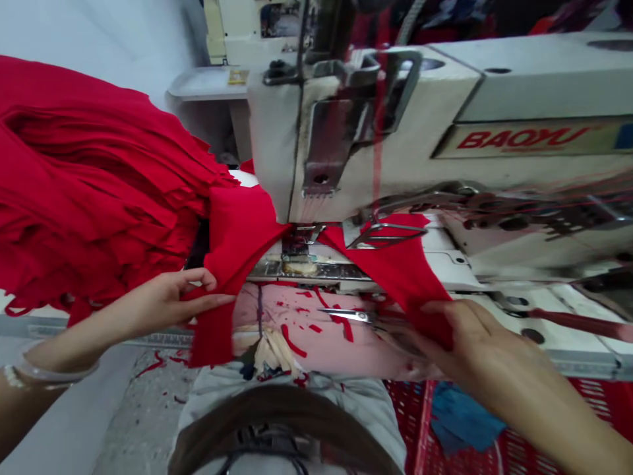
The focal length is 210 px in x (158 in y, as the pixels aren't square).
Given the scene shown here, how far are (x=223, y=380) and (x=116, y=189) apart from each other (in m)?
0.46

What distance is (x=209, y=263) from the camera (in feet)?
0.82

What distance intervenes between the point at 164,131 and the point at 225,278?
301 millimetres

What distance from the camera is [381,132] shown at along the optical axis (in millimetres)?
100

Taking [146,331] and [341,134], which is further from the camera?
[146,331]

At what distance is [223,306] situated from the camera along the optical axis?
0.682 feet

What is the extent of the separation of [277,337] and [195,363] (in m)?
0.12

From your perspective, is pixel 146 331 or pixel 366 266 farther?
pixel 366 266

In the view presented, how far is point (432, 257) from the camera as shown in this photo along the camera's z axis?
0.966ft

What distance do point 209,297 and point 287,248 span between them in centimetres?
12.4

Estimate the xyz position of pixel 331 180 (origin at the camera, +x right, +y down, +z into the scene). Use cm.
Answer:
(0.7, -4.3, 12.5)

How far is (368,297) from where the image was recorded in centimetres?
34.0

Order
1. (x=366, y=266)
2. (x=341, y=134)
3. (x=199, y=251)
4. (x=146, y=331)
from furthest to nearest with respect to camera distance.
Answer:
(x=199, y=251)
(x=366, y=266)
(x=146, y=331)
(x=341, y=134)

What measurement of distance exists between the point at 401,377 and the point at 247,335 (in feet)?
0.73

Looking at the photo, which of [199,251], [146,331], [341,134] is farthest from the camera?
[199,251]

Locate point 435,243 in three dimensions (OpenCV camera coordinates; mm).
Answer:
(146, 12, 318)

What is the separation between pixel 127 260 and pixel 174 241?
0.283 feet

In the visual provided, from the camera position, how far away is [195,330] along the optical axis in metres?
0.18

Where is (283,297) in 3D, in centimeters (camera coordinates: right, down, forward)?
(-5.0, 12.1, 30.8)

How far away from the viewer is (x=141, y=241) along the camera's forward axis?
0.25 metres

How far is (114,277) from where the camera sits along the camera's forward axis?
238 millimetres

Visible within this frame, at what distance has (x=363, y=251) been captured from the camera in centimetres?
26.0
